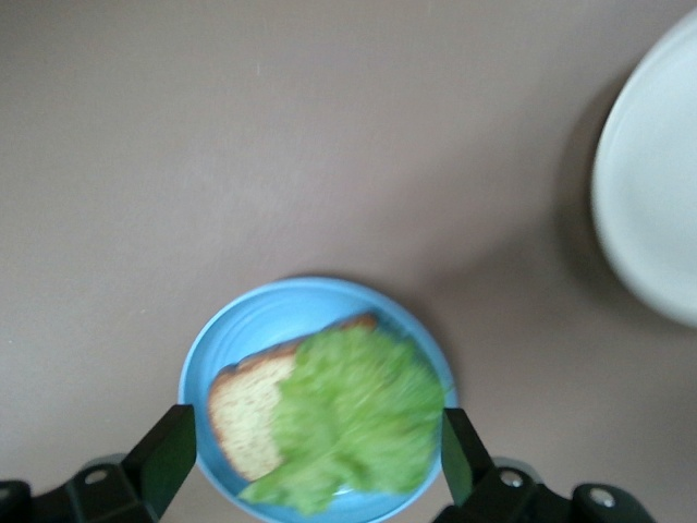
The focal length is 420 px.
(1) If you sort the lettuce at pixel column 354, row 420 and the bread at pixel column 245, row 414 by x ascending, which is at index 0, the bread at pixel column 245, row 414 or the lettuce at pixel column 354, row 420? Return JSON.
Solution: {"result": "the bread"}
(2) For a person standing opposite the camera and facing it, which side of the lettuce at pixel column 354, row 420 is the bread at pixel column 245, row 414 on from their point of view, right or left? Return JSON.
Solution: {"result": "right"}
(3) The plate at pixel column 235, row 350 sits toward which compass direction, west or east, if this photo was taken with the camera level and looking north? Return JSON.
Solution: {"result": "west"}
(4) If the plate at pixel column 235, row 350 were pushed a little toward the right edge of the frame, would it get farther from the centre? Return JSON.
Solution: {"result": "no"}
